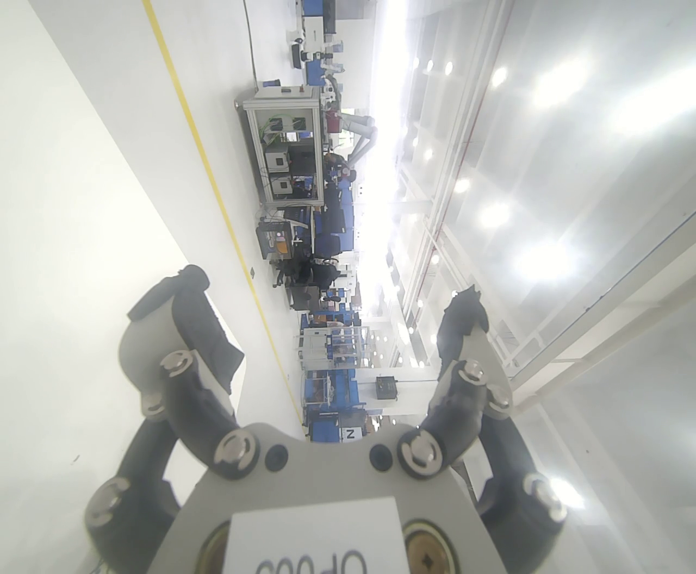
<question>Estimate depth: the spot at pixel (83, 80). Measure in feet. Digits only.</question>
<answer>3.4</answer>
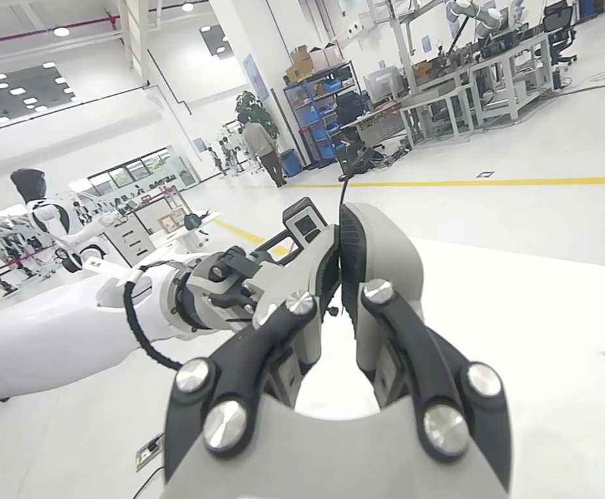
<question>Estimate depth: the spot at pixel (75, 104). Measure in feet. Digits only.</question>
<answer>21.1</answer>
